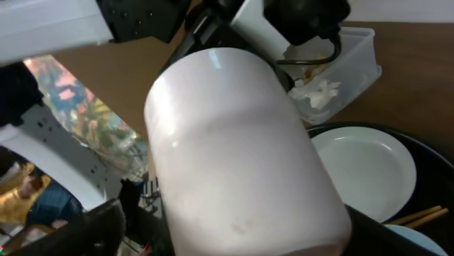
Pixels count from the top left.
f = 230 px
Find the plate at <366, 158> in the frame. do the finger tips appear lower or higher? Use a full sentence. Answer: The finger tips are lower in the frame.
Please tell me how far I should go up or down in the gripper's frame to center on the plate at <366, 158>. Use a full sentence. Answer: The up/down offset of the plate at <366, 158> from the tool axis, in the end effector's frame, is 12.9 centimetres down.
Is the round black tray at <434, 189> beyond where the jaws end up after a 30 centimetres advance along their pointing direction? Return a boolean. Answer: False
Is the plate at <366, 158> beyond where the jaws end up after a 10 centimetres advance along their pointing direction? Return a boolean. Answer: True
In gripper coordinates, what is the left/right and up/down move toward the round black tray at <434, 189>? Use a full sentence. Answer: To center the round black tray at <434, 189> on the tool axis, the gripper moves 26.9 centimetres to the right and 12.4 centimetres down.
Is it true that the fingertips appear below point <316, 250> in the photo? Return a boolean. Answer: False.
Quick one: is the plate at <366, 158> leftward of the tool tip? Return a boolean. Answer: False
